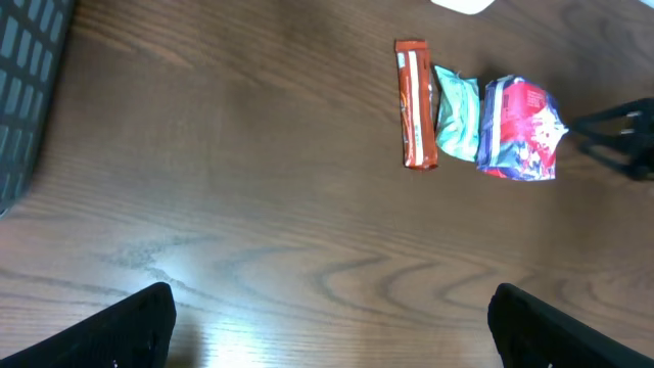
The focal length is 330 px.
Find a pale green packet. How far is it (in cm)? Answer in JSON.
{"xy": [457, 128], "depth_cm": 45.2}
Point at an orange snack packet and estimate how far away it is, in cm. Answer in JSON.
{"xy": [414, 60], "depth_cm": 44.6}
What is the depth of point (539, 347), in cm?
7.5
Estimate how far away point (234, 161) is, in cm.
38.7
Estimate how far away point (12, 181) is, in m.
0.290
